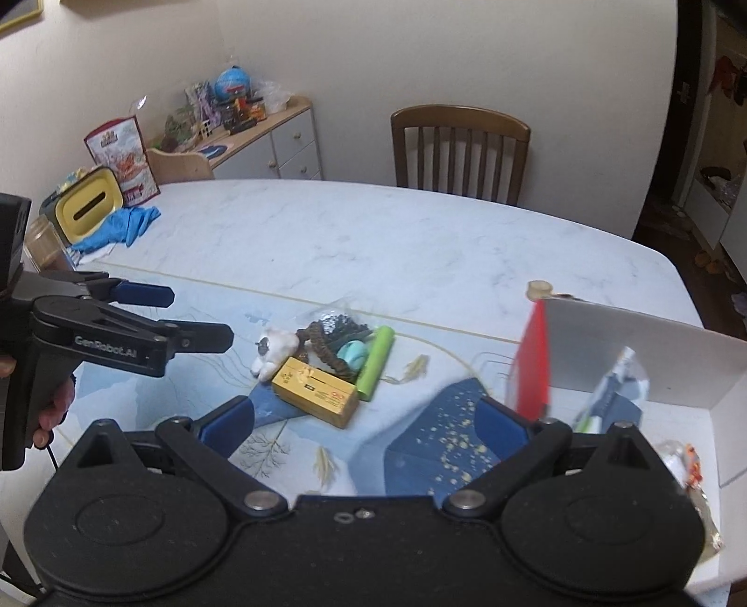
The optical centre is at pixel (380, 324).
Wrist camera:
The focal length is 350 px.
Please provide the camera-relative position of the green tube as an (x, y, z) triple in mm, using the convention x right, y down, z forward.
(15, 23, 341)
